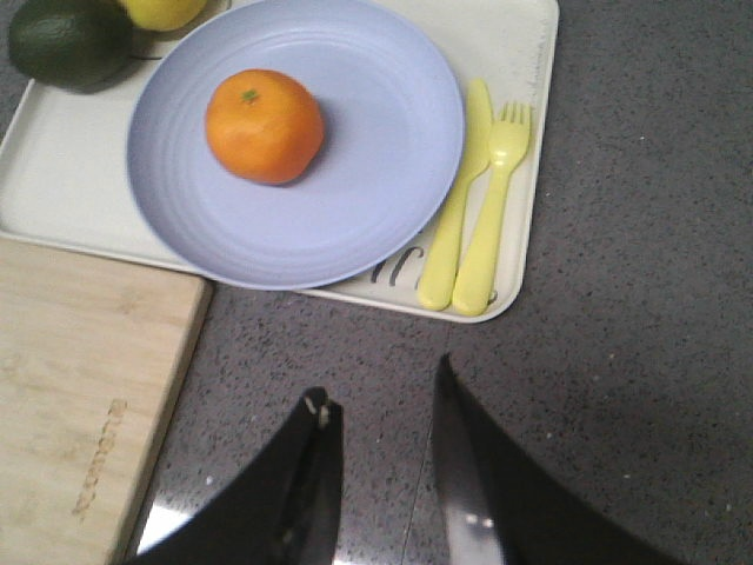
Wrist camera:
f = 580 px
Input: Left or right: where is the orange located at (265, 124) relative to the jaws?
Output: left
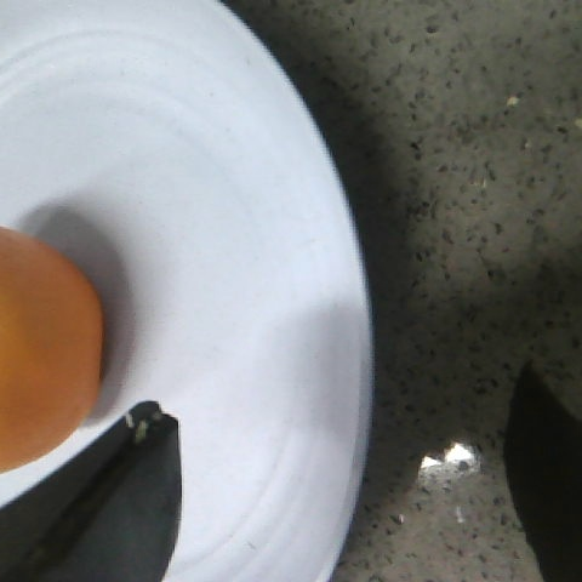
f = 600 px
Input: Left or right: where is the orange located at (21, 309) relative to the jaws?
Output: left
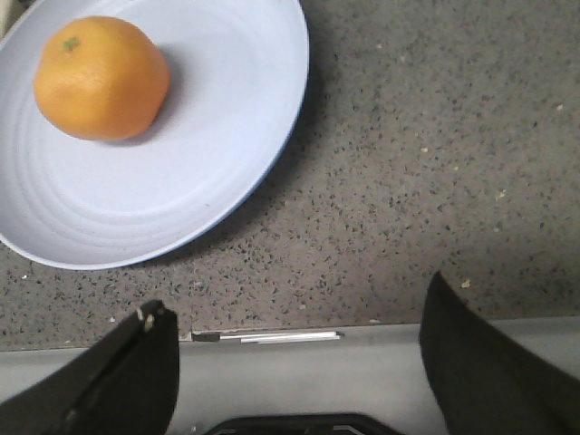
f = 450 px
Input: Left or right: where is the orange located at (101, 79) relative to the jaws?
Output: left
